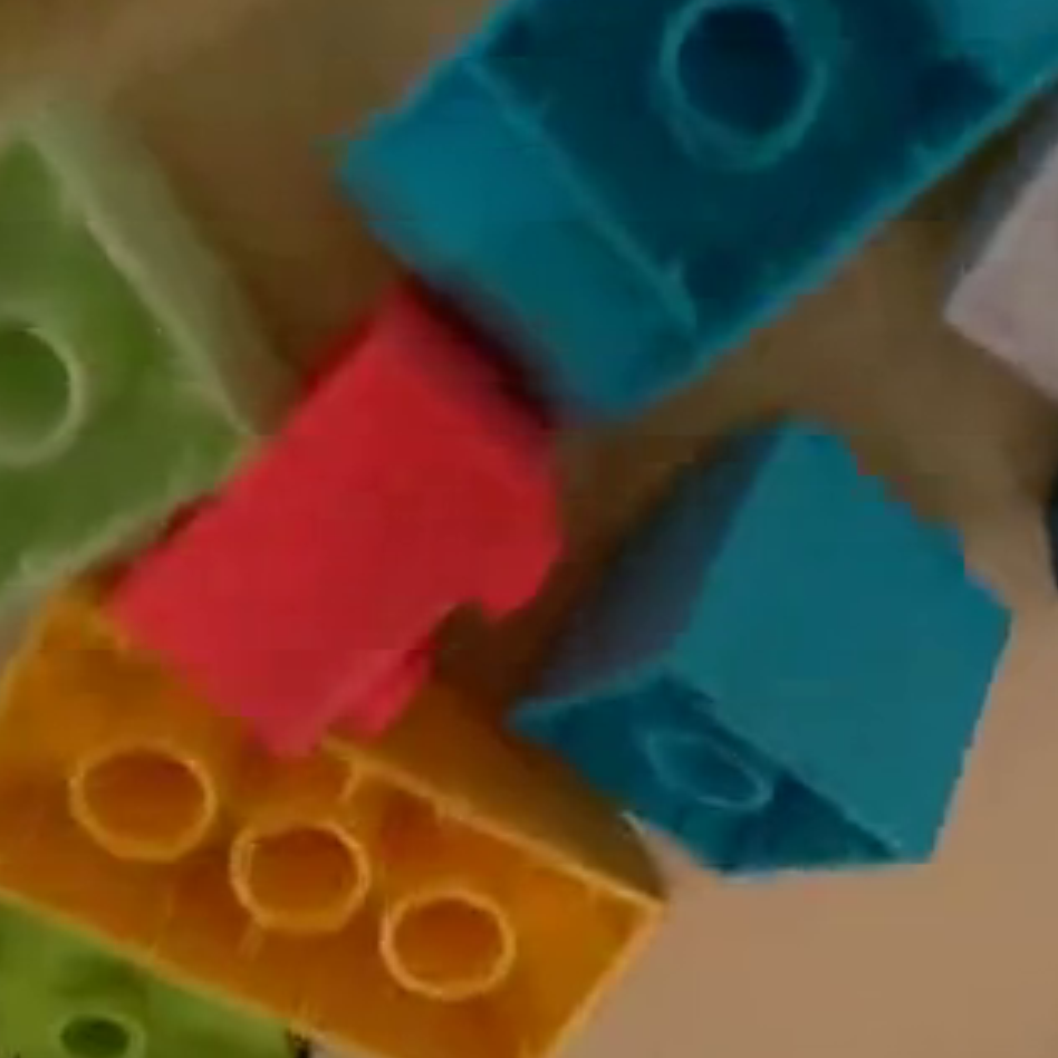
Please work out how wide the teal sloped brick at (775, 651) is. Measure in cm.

4.0 cm

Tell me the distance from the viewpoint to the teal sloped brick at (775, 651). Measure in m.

0.114 m

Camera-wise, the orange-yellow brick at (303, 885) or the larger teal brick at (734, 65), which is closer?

the larger teal brick

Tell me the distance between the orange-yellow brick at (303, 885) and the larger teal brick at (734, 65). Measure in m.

0.085 m

